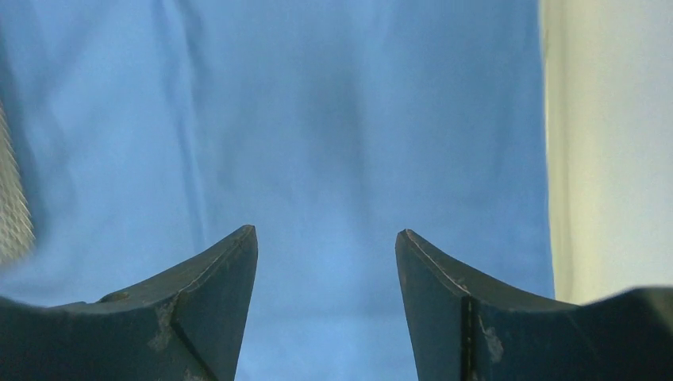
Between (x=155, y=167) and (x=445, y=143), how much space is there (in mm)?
233

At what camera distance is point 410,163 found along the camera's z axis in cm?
26.9

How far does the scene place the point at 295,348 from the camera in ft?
0.96

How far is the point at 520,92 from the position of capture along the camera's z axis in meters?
0.26

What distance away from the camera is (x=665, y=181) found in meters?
0.19

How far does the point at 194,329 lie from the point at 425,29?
0.25m

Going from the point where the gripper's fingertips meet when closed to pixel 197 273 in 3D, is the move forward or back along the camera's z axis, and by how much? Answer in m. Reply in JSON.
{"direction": "back", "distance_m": 0.057}

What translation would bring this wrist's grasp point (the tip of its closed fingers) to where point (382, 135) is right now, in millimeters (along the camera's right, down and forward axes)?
(42, -64, 118)

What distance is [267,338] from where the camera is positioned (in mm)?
294

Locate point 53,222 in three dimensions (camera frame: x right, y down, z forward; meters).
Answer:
(-0.238, 0.024, 0.289)

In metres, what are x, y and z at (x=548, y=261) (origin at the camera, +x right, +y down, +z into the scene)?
(0.174, 0.054, 0.274)

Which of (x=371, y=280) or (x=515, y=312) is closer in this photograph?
(x=515, y=312)

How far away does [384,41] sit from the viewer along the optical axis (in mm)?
257

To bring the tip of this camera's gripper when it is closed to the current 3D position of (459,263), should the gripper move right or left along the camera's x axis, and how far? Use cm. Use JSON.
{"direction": "right", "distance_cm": 4.0}

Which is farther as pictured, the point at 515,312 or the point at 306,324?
the point at 306,324

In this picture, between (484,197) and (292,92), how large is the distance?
0.17 m

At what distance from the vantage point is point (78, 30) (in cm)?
26.6

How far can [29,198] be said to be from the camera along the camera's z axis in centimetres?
28.7

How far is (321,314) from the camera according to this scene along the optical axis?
0.29 metres

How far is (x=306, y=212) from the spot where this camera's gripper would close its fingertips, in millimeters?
131

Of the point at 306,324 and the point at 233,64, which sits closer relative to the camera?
the point at 233,64

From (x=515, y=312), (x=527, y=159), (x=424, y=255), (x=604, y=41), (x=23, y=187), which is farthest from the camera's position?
(x=23, y=187)

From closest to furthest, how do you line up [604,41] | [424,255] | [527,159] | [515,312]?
[515,312] → [424,255] → [604,41] → [527,159]

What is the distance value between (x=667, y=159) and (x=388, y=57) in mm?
182

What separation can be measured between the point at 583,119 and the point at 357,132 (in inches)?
6.58

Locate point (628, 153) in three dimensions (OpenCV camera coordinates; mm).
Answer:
(189, -26, 216)

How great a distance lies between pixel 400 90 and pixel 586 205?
16.7 cm
